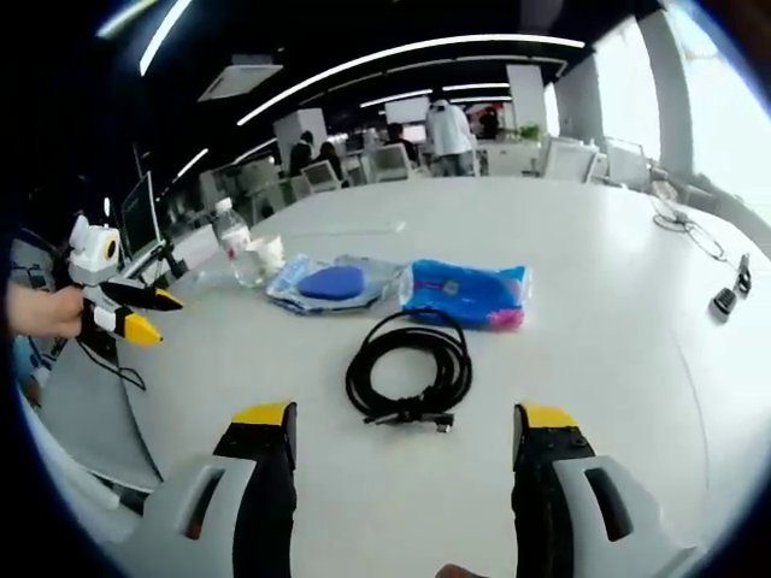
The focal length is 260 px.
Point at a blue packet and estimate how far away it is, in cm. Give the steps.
Position in the image: (466, 293)
Edge pixels: (403, 291), (526, 300)
Span in pixels = √((526 - 403)² + (300 - 291)²) = 123 px
Physical span ≈ 13.9 cm
Depth = focal length · physical span / span in pixels = 260 · 13.9 / 123 = 29.4 cm
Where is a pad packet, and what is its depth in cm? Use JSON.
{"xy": [328, 283], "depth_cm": 36.1}
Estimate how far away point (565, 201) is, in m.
0.554
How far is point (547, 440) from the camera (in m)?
0.065
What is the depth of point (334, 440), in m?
0.176
